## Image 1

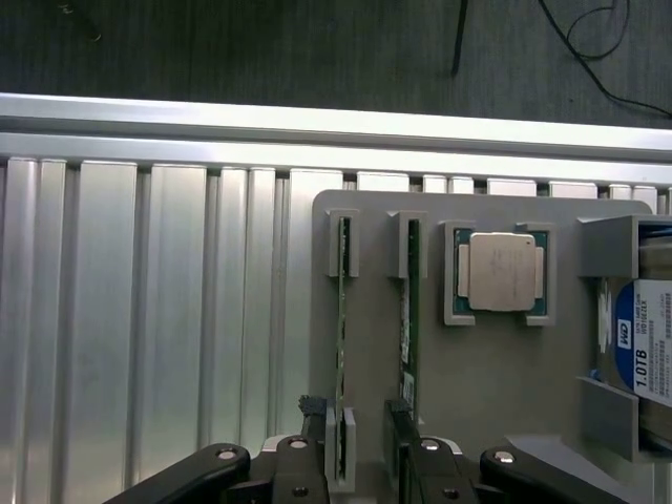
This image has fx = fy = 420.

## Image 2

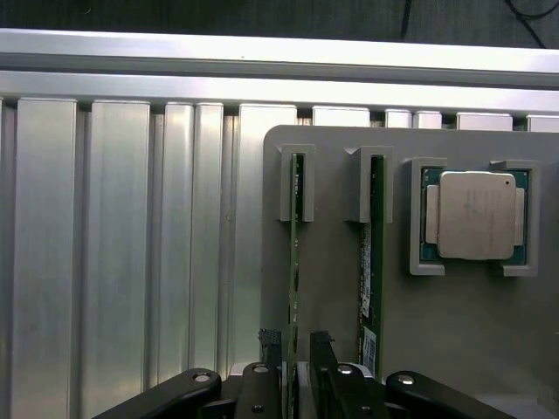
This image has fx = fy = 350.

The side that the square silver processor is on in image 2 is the right.
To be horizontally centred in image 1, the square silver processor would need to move left.
